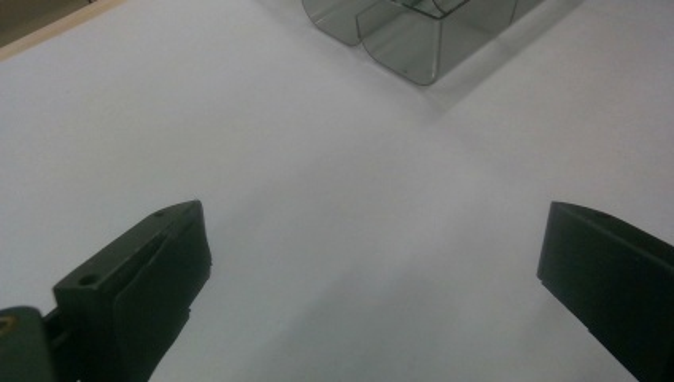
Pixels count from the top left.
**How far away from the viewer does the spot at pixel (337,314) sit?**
Approximately 13.6cm.

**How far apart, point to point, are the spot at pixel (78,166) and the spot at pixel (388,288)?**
Approximately 19.7cm.

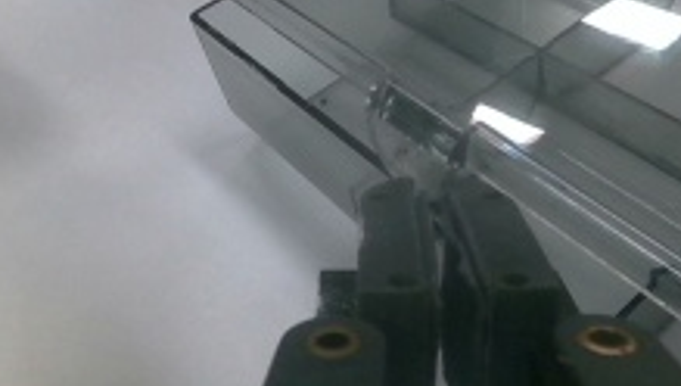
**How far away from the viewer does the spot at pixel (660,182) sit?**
Approximately 15.4cm.

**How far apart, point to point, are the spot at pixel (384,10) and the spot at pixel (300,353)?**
Approximately 15.4cm.

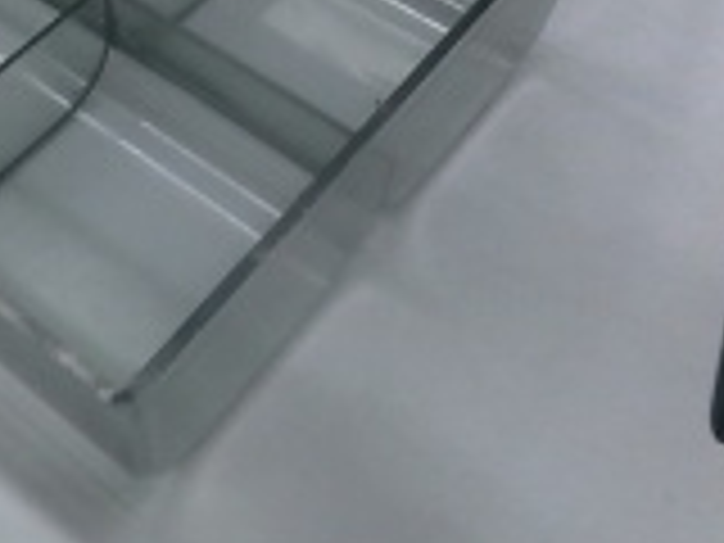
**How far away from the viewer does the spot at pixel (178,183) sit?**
Approximately 17.7cm.

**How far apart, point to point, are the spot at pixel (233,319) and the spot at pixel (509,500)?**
Approximately 5.6cm.

